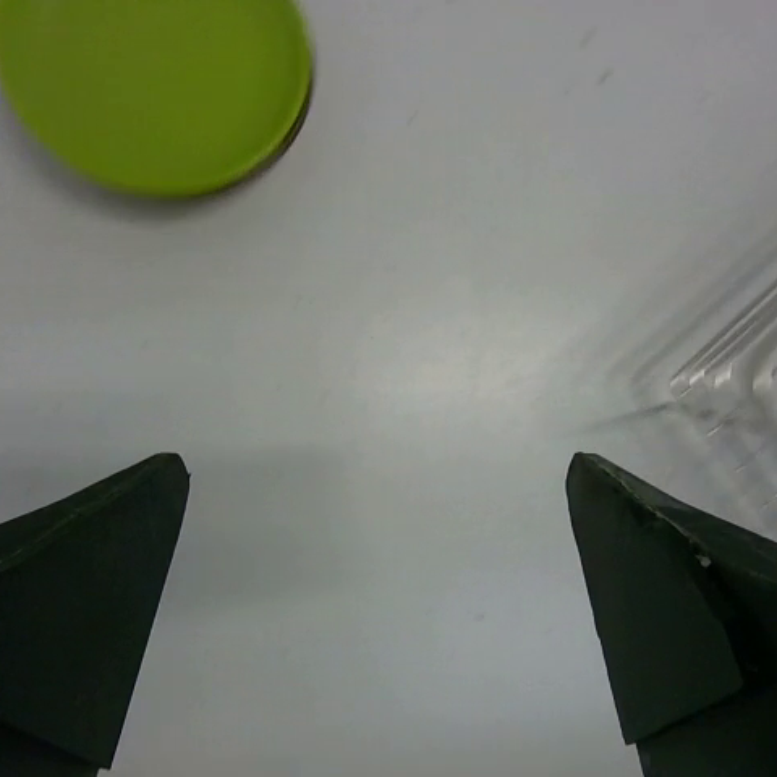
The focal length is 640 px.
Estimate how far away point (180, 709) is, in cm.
34.3
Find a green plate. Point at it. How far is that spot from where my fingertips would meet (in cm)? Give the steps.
Where the fingertips would meet: at (372, 467), depth ≈ 14.9 cm
Green plate: at (164, 97), depth ≈ 32.6 cm
Forward = object depth − fingertip depth = 32.6 − 14.9 = 17.7 cm
Right of the fingertips ≈ -11.6 cm
Down from the fingertips ≈ -17.2 cm
Distance = √(forward² + right² + down²) = √(17.7² + (-11.6)² + (-17.2)²) = 27.3 cm
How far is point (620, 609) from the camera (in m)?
0.114
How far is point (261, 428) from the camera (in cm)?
35.4
